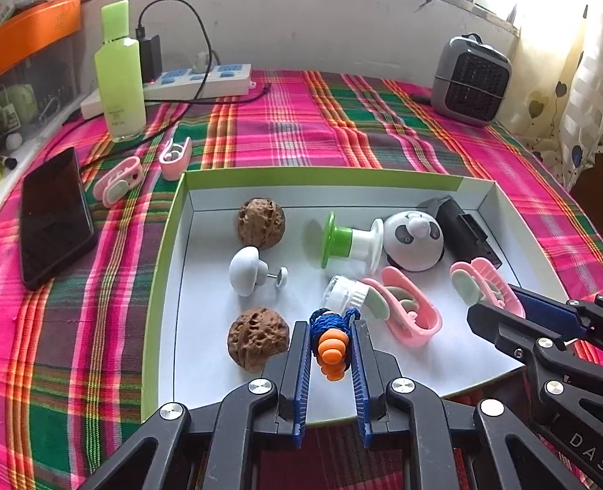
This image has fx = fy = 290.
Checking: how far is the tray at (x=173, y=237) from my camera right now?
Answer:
5.9 in or so.
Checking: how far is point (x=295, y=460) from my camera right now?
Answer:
4.1 in or so.
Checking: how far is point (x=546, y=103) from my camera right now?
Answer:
17.7 in or so.
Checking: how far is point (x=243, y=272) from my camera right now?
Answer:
5.5 in or so.
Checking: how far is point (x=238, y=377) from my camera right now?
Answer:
5.0 in or so.
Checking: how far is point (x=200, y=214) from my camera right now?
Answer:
7.6 in or so.
